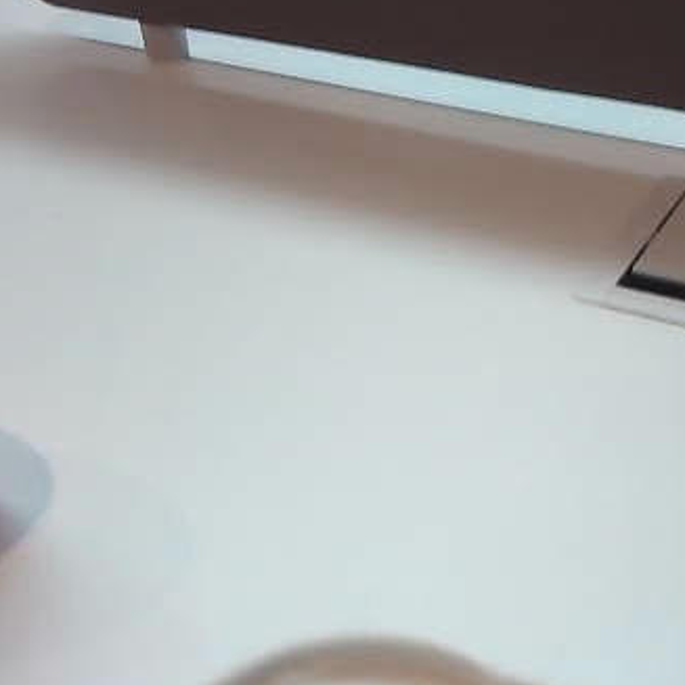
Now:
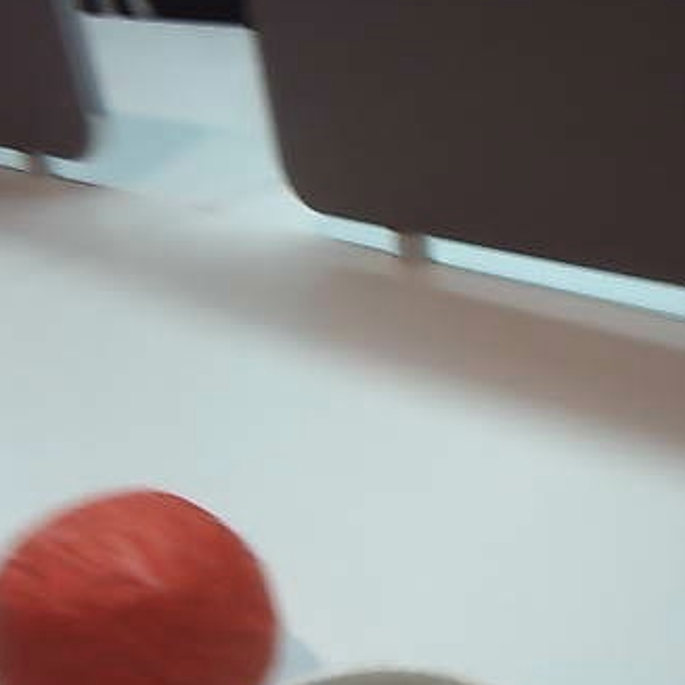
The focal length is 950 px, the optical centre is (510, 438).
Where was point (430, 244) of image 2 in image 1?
[188, 38]
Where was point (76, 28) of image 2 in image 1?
out of view
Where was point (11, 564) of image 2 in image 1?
out of view
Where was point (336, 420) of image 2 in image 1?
[75, 221]
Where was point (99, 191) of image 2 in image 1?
out of view
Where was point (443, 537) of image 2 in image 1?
[197, 331]
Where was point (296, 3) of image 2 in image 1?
out of view
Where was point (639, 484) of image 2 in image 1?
[411, 269]
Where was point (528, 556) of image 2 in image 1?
[291, 343]
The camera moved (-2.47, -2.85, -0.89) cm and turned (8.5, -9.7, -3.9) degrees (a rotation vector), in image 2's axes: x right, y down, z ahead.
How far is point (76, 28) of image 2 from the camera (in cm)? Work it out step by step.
Same point in image 1: out of view, so can't triangulate
Estimated depth ≈ 69.2 cm
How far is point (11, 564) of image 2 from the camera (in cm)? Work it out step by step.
Same point in image 1: out of view, so can't triangulate
Estimated depth ≈ 23.6 cm
